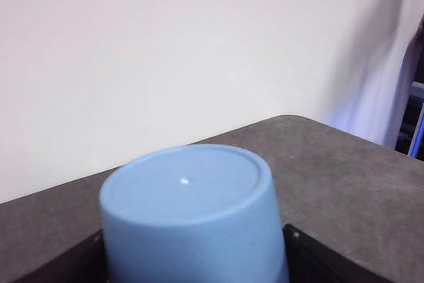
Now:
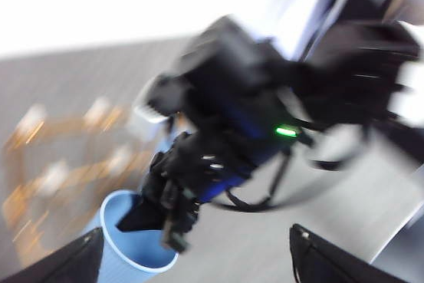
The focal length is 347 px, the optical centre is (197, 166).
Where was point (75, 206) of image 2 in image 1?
out of view
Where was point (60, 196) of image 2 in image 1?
out of view
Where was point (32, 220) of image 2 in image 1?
out of view
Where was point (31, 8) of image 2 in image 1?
[34, 138]
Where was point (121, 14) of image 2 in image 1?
[156, 123]
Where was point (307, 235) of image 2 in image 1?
on the gripper
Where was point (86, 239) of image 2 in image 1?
on the gripper
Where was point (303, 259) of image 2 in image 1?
on the gripper
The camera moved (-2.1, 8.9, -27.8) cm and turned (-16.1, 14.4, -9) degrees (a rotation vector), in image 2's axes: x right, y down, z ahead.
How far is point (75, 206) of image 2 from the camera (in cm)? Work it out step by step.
In image 1: out of view, so can't triangulate
Depth ≈ 53.6 cm
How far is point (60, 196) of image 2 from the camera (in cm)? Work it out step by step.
In image 1: out of view, so can't triangulate
Depth ≈ 54.1 cm
